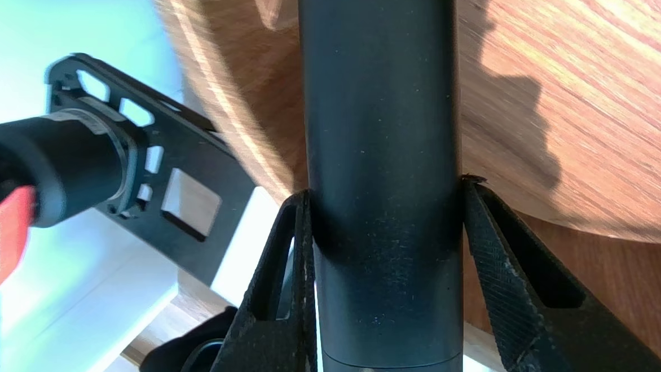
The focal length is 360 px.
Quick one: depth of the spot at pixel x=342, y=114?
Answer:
About 9.9 cm.
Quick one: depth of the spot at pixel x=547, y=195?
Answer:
About 21.9 cm.
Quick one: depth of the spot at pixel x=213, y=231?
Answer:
About 36.3 cm.
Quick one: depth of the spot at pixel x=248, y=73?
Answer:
About 15.7 cm.
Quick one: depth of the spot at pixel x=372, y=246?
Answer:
About 10.2 cm.
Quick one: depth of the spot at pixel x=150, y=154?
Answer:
About 34.8 cm.
